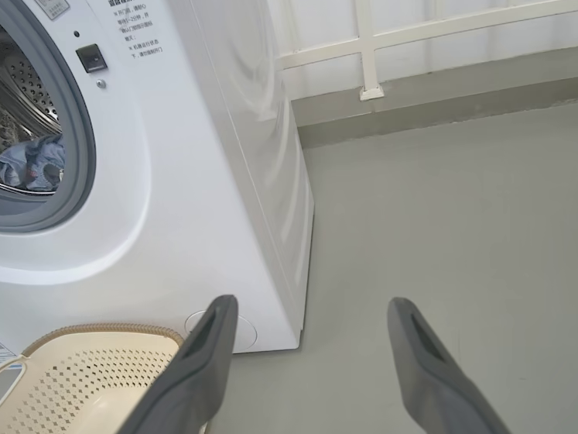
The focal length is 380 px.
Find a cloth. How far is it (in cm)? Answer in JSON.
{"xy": [31, 163], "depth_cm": 51.4}
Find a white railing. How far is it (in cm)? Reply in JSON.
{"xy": [371, 41], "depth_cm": 102.6}
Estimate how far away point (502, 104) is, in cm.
100.7
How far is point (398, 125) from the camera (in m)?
1.066
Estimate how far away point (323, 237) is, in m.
0.790
